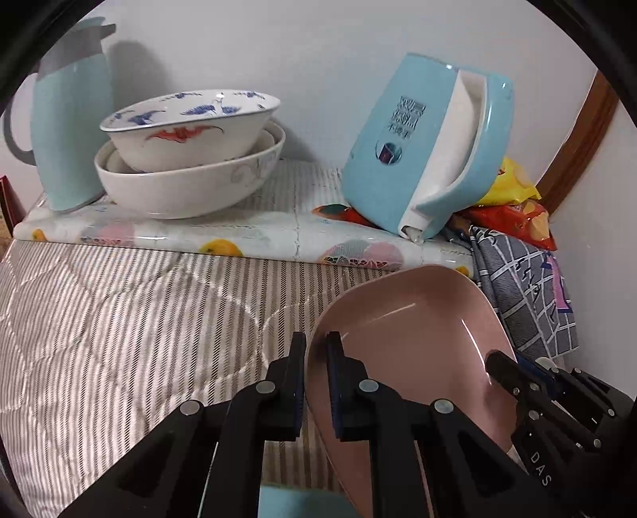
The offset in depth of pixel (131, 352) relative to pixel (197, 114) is -88 millimeters.
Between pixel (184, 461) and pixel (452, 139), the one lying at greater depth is pixel (452, 139).
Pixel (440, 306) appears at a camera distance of 156 millimeters.
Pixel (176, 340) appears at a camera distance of 157 millimeters.
